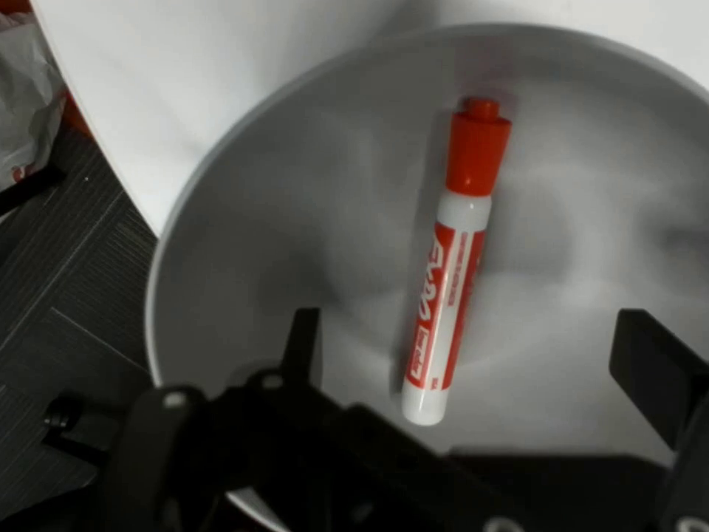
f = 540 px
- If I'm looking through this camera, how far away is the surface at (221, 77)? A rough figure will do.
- 17 cm
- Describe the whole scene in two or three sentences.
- A red and white Expo marker lies in a large grey bowl on a white surface. Black gripper parts reach in from the bottom and right of the view. Dark flooring and part of a crinkled plastic bag can be seen at the left.
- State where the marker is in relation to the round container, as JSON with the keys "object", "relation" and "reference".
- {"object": "marker", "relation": "in", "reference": "bowl"}
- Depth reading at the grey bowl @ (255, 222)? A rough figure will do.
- 15 cm
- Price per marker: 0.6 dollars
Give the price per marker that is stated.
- 0.6 dollars
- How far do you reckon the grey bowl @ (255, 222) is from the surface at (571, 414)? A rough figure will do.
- 13 cm
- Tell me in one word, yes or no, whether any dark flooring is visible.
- Yes
